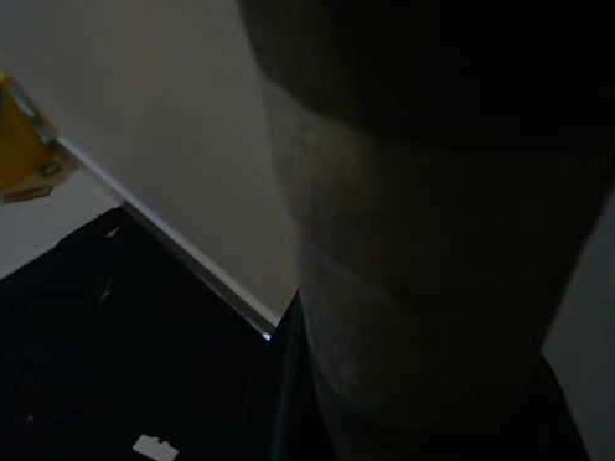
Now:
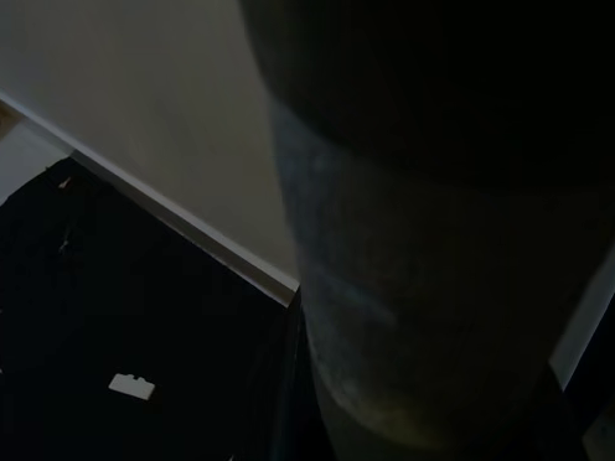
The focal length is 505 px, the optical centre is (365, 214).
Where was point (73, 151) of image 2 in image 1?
[124, 202]
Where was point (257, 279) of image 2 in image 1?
hidden
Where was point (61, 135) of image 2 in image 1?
[114, 185]
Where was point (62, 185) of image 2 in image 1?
[110, 234]
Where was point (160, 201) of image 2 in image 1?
[202, 259]
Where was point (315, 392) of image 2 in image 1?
on the gripper
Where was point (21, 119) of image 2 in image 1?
[80, 166]
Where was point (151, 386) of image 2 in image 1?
[175, 451]
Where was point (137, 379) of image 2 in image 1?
[161, 443]
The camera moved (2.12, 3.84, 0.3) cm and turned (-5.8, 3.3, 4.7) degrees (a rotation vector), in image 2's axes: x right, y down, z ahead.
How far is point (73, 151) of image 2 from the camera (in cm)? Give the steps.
In image 1: (124, 202)
Lens distortion: small
With the camera's turn undone = (124, 202) rotated by (5.8, -3.3, -4.7) degrees = (83, 171)
Disparity in y = 171 - 151 = 20 px
Pixels from centre = 171 - 214 = -43 px
Depth = (focal length · move down - pixels from centre · move ahead) / disparity = (505 · 3.84 - (-43) · 0.3) / 20 = (1939.2 - (-12.9)) / 20 = 1952.1 / 20 = 97.6 cm
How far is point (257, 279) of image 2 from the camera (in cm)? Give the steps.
In image 1: hidden, so can't triangulate
Estimated depth ≈ 81.0 cm
